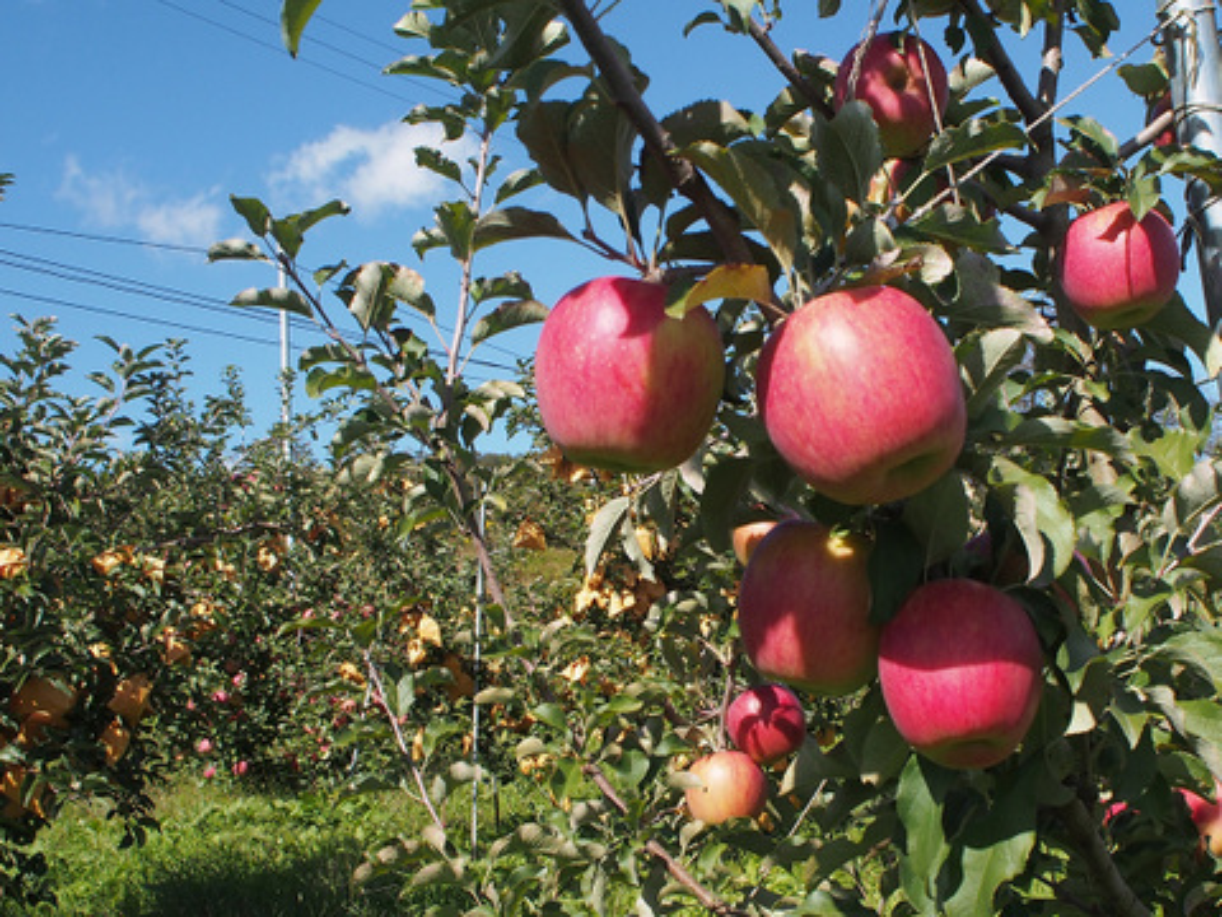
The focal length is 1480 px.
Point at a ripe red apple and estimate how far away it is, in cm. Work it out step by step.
Location: (864, 396)
Edges: (810, 301), (917, 490)
Size in the image = sqrt((917 - 810)^2 + (490 - 301)^2) = 217 px
True size: about 9.2 cm
Depth = focal length * true size / size in the image = 1480 * 9.2 / 217 = 62.7 cm
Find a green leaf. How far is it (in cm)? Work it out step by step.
Location: (749, 192)
Edges: (703, 141), (795, 250)
Size in the image = sqrt((795 - 703)^2 + (250 - 141)^2) = 143 px
True size: about 6.0 cm
Depth = focal length * true size / size in the image = 1480 * 6.0 / 143 = 62.1 cm
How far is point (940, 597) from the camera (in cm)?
67.9
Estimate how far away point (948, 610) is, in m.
0.675
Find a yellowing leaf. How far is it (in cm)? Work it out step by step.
Location: (724, 289)
Edges: (668, 304), (767, 276)
Size in the image = sqrt((767 - 668)^2 + (304 - 276)^2) = 103 px
True size: about 4.3 cm
Depth = focal length * true size / size in the image = 1480 * 4.3 / 103 = 61.8 cm
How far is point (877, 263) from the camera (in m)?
0.648
